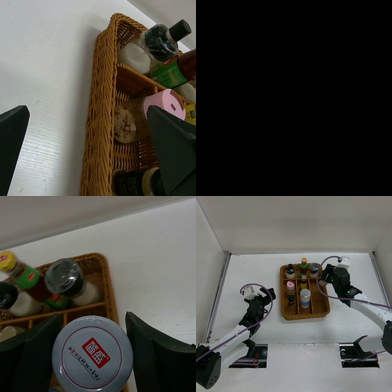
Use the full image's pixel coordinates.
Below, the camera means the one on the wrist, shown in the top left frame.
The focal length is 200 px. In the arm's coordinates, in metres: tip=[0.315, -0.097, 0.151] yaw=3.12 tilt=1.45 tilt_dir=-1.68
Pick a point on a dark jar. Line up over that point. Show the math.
Dark jar: pixel (139, 184)
Where the gripper would land: (22, 148)
Error right in the picture ~ 0.116 m
Error up in the picture ~ -0.040 m
Picture right, in the arm's axes = (cos(yaw), sin(yaw)) = (cos(3.12), sin(3.12)) = (-1.000, 0.022)
Picture up, in the arm's axes = (-sin(yaw), cos(yaw)) = (-0.022, -1.000)
Move = error right * picture right + error up * picture up = 0.116 * (-1.000, 0.022) + (-0.040) * (-0.022, -1.000) = (-0.115, 0.043) m
Goal = tip + move = (0.315, -0.097) + (-0.115, 0.043) = (0.200, -0.054) m
Length of the move = sqrt((-0.115)**2 + 0.043**2) = 0.123 m
Lined up to begin with (within 0.02 m)? 0.123 >= 0.02, so no
